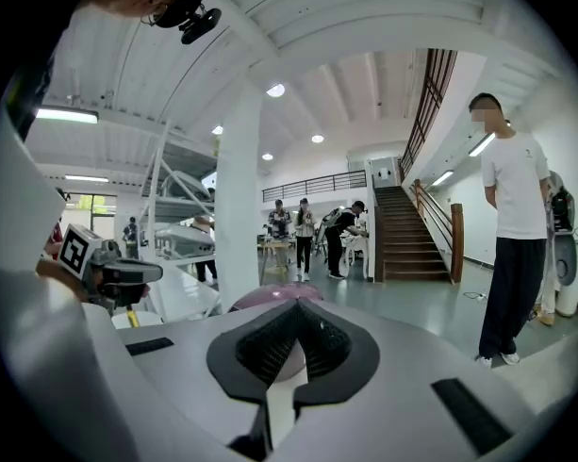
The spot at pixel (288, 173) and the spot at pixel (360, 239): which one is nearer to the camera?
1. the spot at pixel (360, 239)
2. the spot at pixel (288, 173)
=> 1.
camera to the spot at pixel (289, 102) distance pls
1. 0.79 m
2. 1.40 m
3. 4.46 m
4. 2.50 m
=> 3.
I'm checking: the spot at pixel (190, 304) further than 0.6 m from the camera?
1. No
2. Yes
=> 2.
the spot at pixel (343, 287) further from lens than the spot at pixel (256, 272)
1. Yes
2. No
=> 1.
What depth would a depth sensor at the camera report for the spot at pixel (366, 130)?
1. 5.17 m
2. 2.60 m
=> 1.
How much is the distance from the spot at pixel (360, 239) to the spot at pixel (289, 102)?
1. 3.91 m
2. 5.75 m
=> 2.
